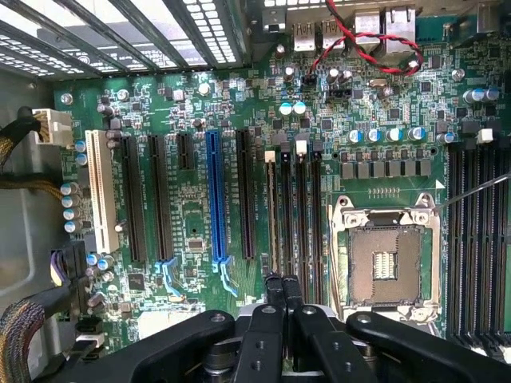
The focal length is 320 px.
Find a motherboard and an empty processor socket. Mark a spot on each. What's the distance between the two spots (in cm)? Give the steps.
Motherboard: pixel (200, 208), depth ≈ 22.6 cm
Empty processor socket: pixel (386, 263), depth ≈ 22.2 cm
Gap across the image ≈ 13.8 cm
Depth gap = 22.6 − 22.2 = 0.4 cm
Total distance = √(gap across the image² + depth gap²) = √(13.8² + 0.4²) = 13.8 cm
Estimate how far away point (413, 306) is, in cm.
22.2
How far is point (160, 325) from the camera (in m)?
0.228
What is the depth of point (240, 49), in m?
0.185
